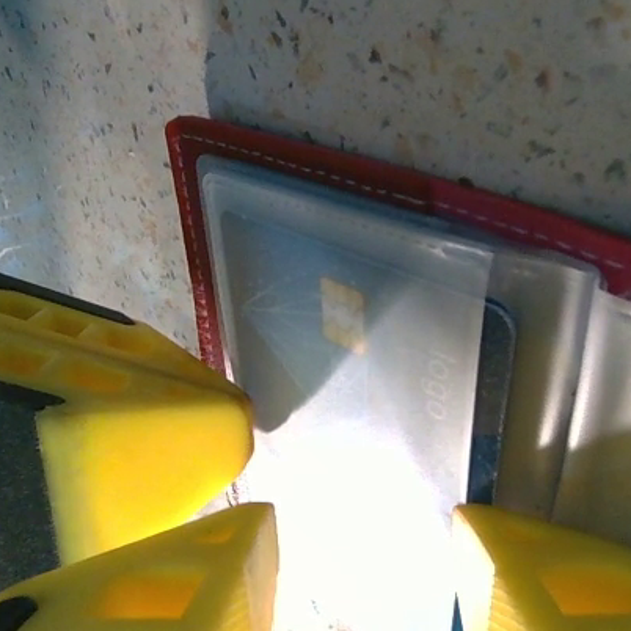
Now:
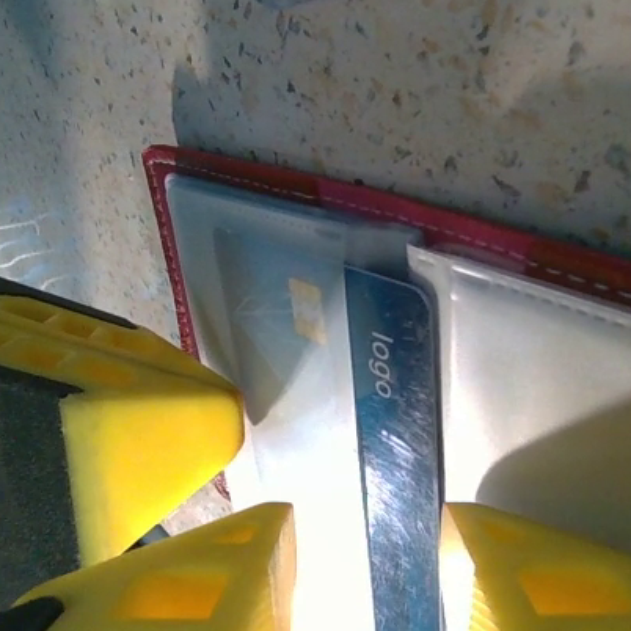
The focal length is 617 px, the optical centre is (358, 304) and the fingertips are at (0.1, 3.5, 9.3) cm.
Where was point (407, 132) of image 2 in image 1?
[552, 124]
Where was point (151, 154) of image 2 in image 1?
[178, 128]
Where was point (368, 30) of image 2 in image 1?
out of view
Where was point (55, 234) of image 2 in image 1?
[18, 199]
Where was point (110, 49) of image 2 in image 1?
out of view
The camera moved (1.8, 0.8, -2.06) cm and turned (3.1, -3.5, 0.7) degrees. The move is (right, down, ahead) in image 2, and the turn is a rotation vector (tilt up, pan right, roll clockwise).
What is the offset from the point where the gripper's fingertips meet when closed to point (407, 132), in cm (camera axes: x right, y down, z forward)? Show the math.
Match in image 1: (552, 124)
Lens distortion: small
Without the rotation = (552, 124) rotated by (-3.1, 3.5, -0.7) degrees = (589, 154)
Parallax in x = 589 − 407 = 182 px
Pixels from centre = 589 − 358 = 231 px
Depth = (focal length × move right − pixels from centre × move ahead) / parallax = (617 × 1.8 − 231 × (-2.06)) / 182 = (1110.6 − (-475.86)) / 182 = 1586.46 / 182 = 8.7 cm
Right of the camera = (x − centre x) × depth / focal length = (407 − 358) × 8.7 / 617 = 0.7 cm
Down from the camera = (y − centre y) × depth / focal length = (132 − 304) × 8.7 / 617 = -2.4 cm
Offset = (right, down, depth) − fingertips = (0.7, -2.4, 8.7) − (0.1, 3.5, 9.3) = (0.6, -5.9, -0.6) cm
Is that point where the fingertips would close? no
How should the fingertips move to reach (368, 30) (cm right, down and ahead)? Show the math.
Match in image 1: out of view, so can't triangulate
Depth ≈ 8.5 cm
Right of the camera = (x − centre x) × depth / focal length = (368 − 358) × 8.5 / 617 = 0.1 cm
Down from the camera = (y − centre y) × depth / focal length = (30 − 304) × 8.5 / 617 = -3.8 cm
Offset = (right, down, depth) − fingertips = (0.1, -3.8, 8.5) − (0.1, 3.5, 9.3) = (0.0, -7.3, -0.8) cm
Is that point where the fingertips would close? no
